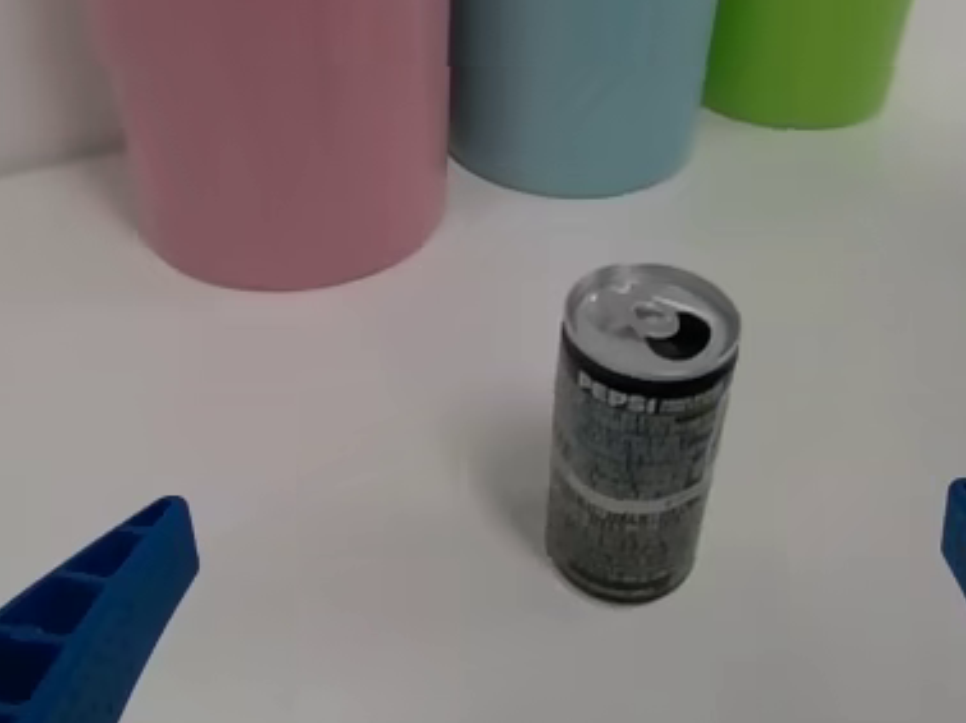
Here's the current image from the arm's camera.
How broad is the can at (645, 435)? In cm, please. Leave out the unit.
5.0
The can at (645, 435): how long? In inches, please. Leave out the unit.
4.4
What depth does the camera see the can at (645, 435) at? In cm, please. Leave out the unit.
28.6
